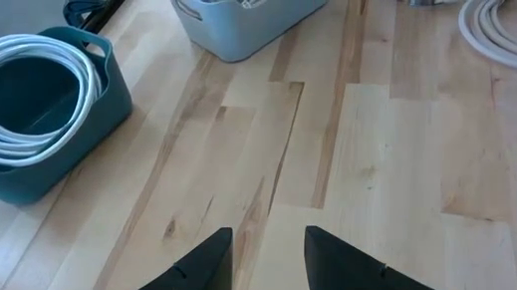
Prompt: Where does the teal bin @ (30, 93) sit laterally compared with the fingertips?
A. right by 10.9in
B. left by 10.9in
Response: B.

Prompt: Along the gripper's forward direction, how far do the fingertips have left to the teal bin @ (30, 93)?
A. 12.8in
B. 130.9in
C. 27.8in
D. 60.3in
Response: A.

